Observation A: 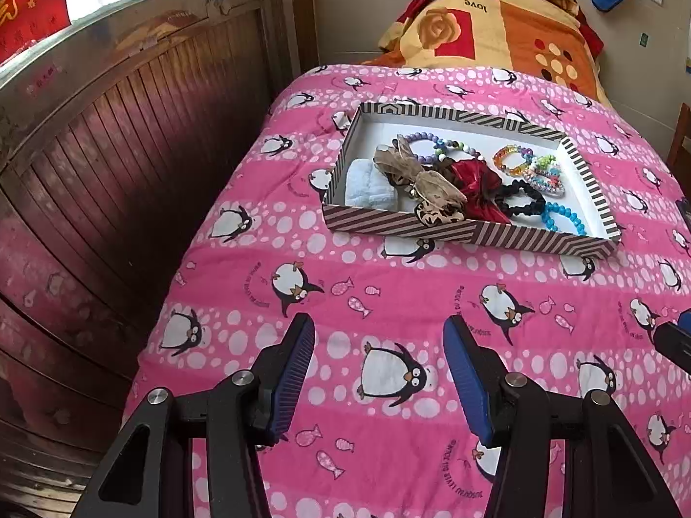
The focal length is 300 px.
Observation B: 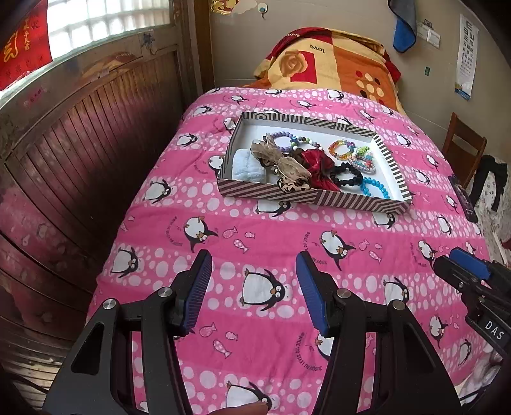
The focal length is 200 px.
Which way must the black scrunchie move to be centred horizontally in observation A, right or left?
Left.
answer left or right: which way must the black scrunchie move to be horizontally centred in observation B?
Left.
